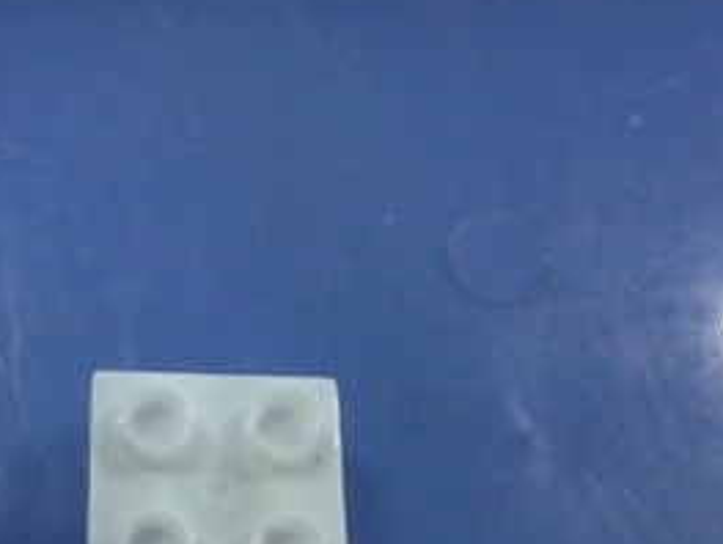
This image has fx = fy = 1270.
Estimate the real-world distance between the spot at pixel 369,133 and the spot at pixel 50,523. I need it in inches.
approx. 3 inches
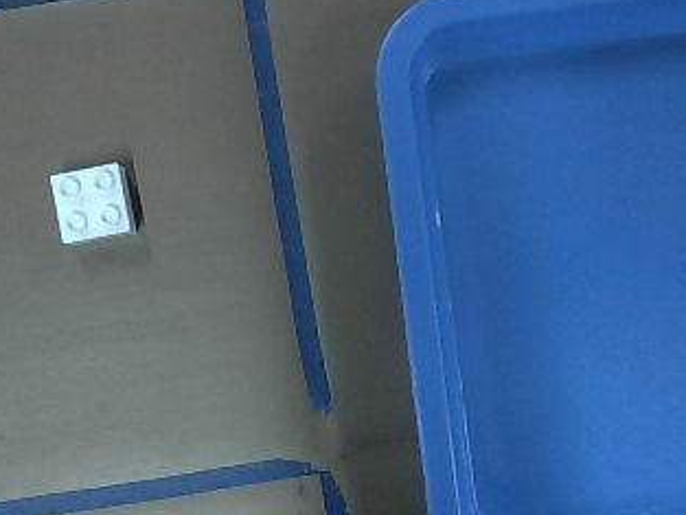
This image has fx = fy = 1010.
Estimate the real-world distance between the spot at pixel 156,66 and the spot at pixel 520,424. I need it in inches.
approx. 9 inches
